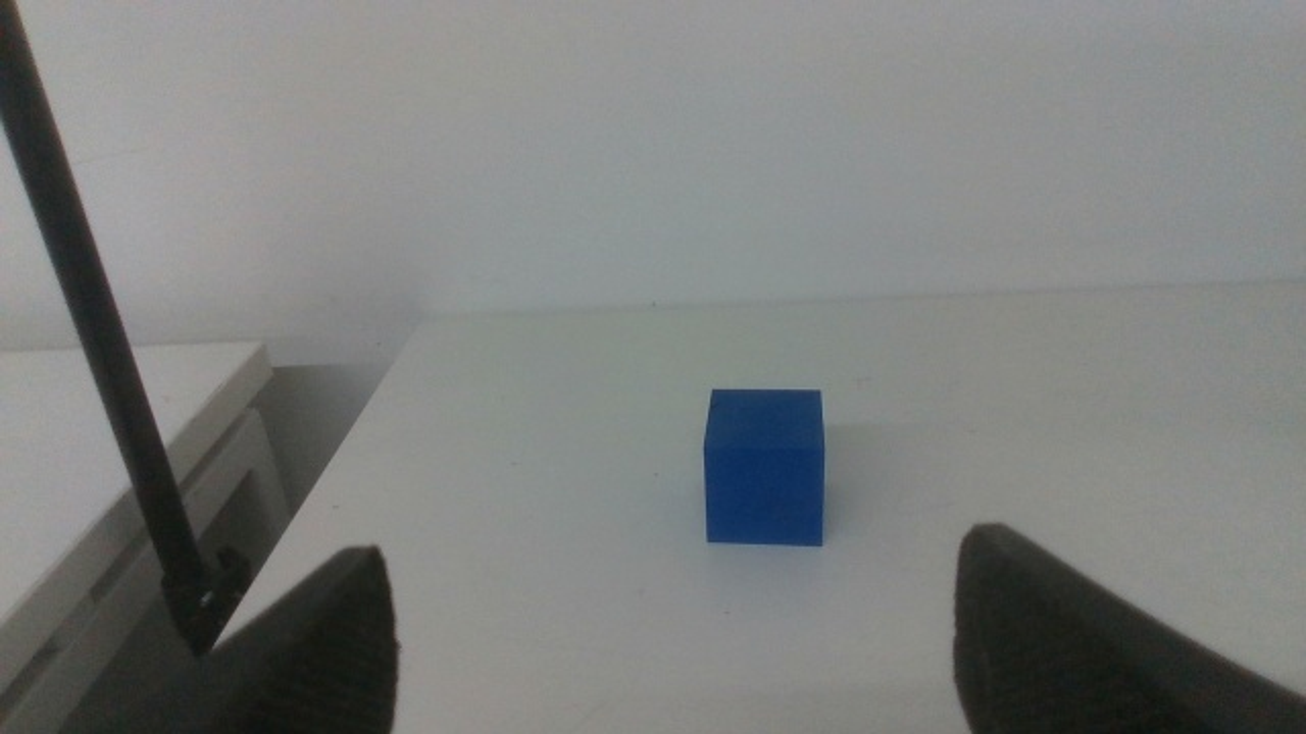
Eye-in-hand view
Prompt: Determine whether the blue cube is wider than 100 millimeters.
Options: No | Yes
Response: No

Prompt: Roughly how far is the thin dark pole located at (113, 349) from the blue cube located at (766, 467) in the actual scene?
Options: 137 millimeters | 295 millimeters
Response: 295 millimeters

